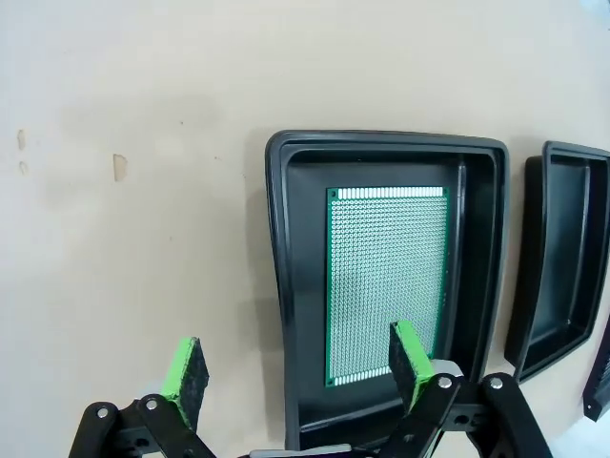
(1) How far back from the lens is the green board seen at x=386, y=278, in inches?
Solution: roughly 7.7in
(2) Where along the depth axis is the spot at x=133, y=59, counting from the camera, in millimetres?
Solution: roughly 136mm
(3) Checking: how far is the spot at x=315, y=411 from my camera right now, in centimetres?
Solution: roughly 19.7cm
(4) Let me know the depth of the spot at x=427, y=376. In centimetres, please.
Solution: roughly 10.0cm
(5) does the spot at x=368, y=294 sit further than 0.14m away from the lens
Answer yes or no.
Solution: yes
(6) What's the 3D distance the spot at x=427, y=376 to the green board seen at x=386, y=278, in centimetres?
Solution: roughly 9.7cm
